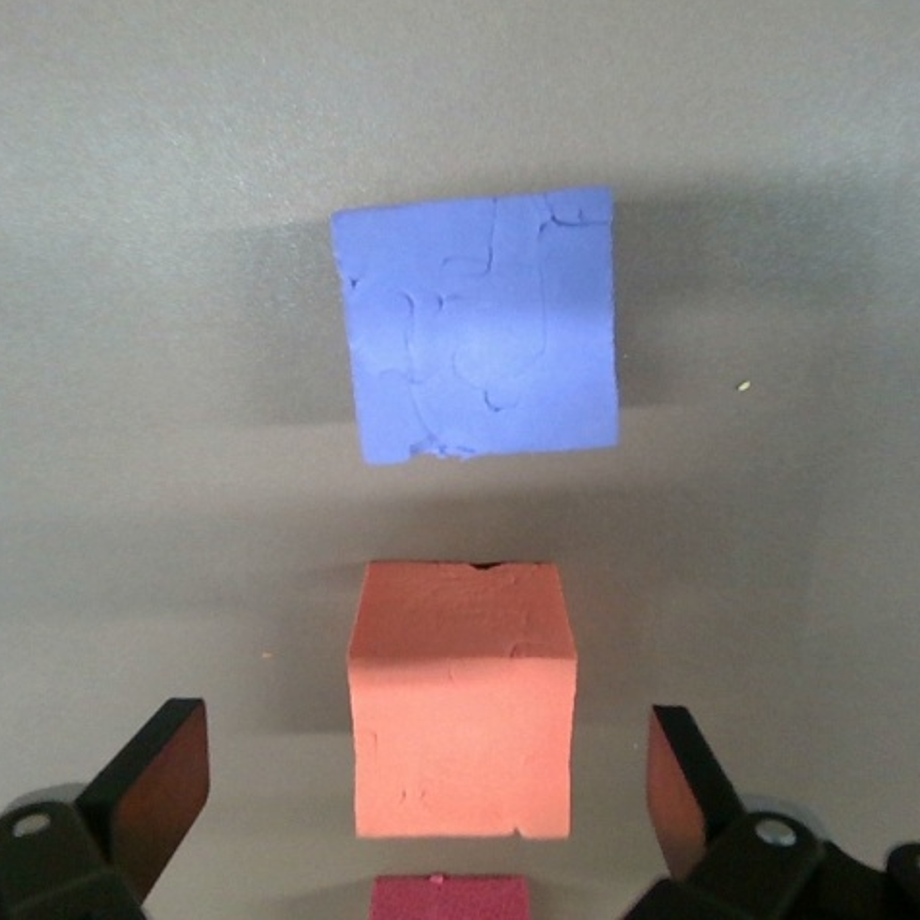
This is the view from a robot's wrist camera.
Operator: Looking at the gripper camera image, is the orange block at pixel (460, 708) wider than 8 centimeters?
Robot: no
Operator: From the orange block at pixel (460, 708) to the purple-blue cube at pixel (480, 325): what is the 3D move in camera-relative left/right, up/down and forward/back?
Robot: 0.5 centimeters to the right; 9.7 centimeters up; 3.1 centimeters back
